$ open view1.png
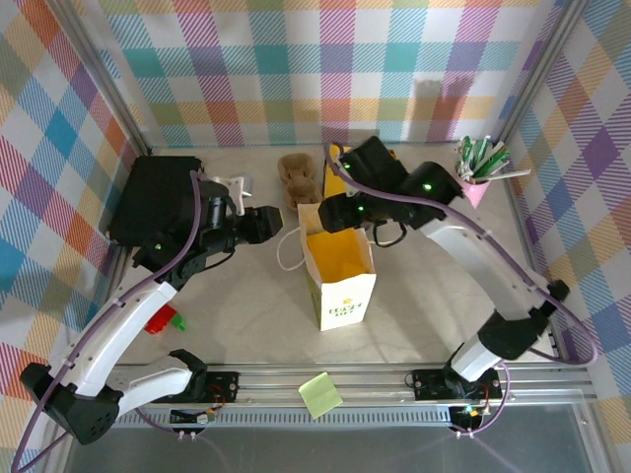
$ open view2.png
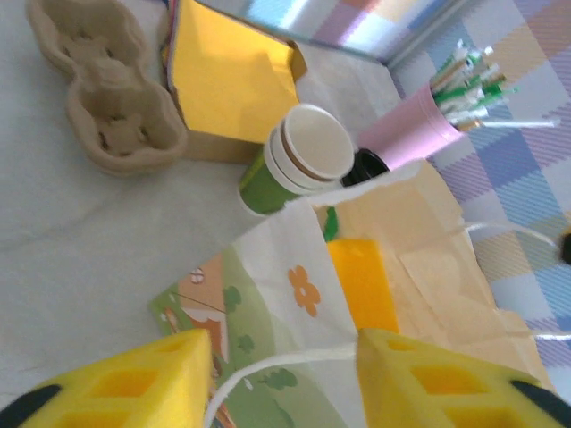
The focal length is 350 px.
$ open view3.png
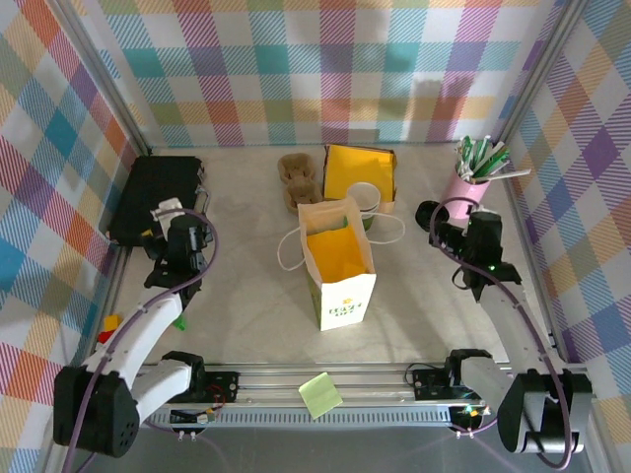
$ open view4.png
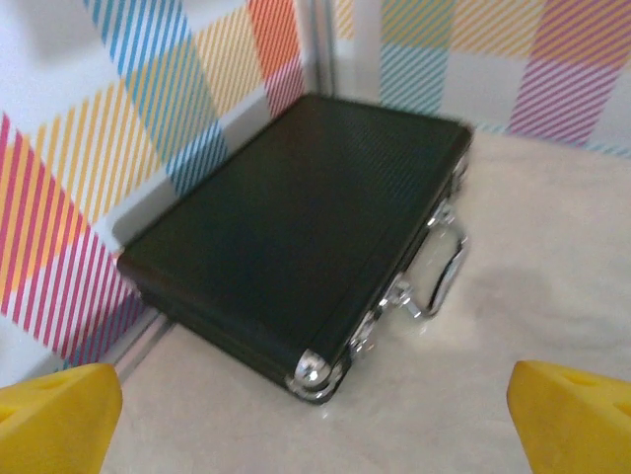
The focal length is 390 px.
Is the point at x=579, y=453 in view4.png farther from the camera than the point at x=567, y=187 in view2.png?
No

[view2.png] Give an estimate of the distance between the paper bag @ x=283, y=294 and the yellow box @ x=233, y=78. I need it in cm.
38.4

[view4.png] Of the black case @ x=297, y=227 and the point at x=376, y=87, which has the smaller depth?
black case @ x=297, y=227

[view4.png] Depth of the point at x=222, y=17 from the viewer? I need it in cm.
37.9

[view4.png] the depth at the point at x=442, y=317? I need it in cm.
31.1

